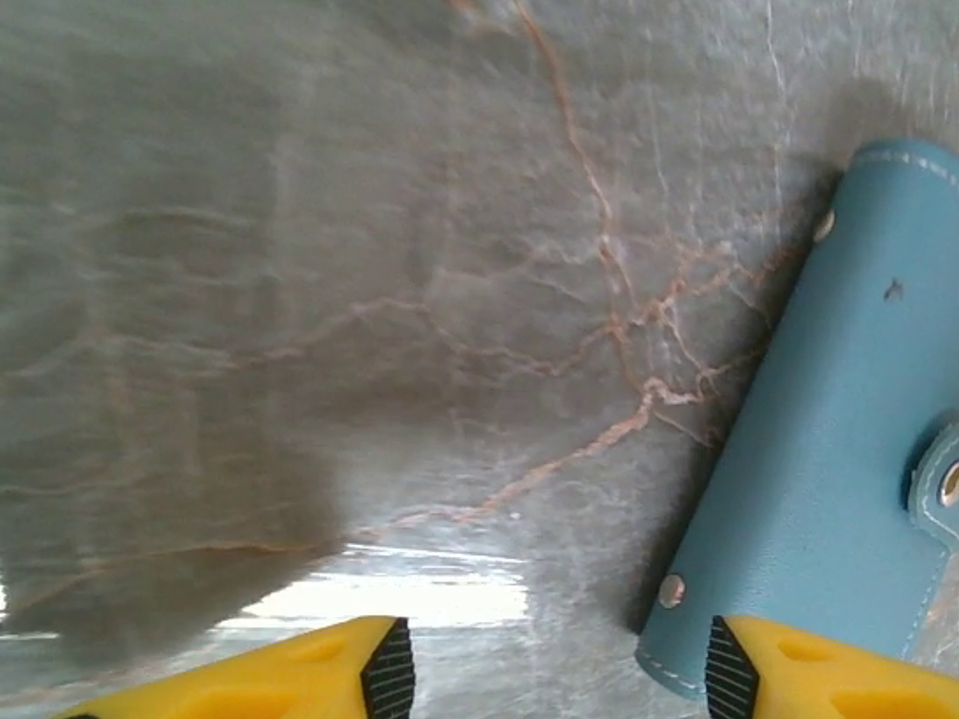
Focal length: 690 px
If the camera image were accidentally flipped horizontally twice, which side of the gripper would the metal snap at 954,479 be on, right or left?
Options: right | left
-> right
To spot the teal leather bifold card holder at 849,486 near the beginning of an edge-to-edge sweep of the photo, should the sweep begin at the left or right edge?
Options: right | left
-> right
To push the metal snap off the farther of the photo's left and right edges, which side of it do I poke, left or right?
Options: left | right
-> right
